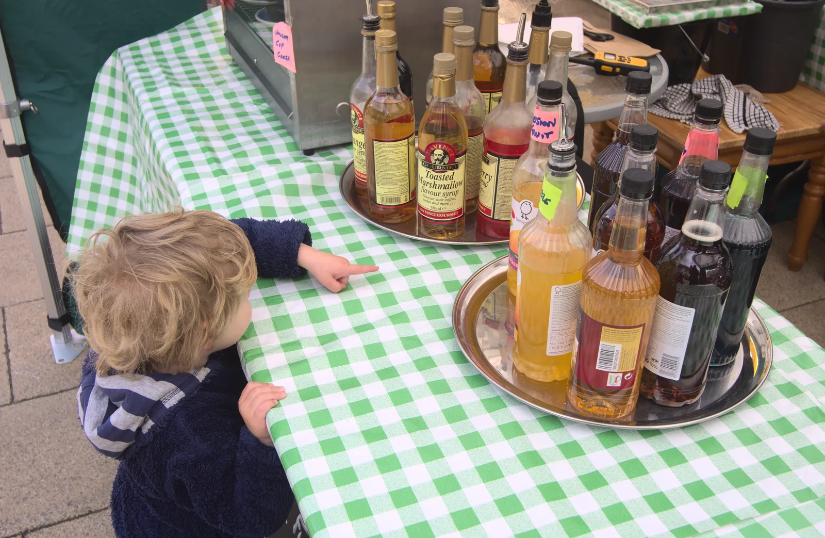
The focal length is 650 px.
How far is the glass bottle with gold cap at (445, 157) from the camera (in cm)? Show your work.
Edges: (445, 53), (440, 237)
Physical span ~ 28.0 cm
Span in the image = sqrt((445 - 440)**2 + (237 - 53)**2) = 184 px
Depth = focal length * physical span / span in the image = 650 * 28.0 / 184 = 98.9 cm
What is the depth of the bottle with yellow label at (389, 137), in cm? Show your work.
Edges: (387, 29), (392, 222)
Physical span ~ 31.3 cm
Span in the image = sqrt((392 - 387)**2 + (222 - 29)**2) = 193 px
Depth = focal length * physical span / span in the image = 650 * 31.3 / 193 = 105.4 cm
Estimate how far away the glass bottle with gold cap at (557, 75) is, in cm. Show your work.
Edges: (568, 32), (568, 138)
Physical span ~ 14.5 cm
Span in the image = 138 - 32 = 106 px
Depth = focal length * physical span / span in the image = 650 * 14.5 / 106 = 88.9 cm
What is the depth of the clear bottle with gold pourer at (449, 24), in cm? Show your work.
Edges: (450, 6), (427, 105)
Physical span ~ 16.0 cm
Span in the image = sqrt((450 - 427)**2 + (105 - 6)**2) = 102 px
Depth = focal length * physical span / span in the image = 650 * 16.0 / 102 = 102.0 cm
